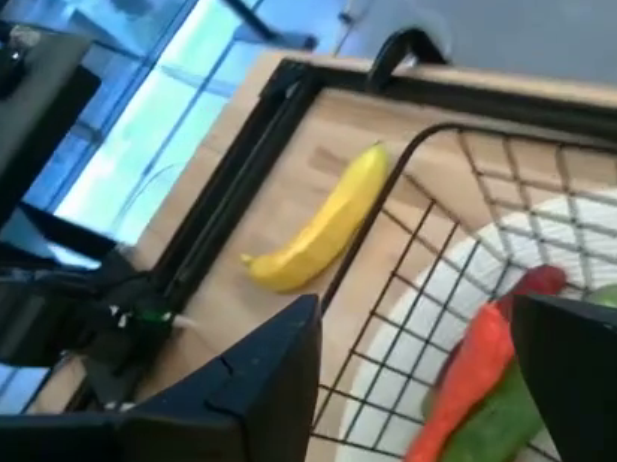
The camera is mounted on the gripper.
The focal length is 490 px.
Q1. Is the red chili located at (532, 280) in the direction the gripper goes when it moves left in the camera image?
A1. no

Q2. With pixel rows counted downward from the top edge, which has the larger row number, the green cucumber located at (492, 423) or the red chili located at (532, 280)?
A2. the green cucumber

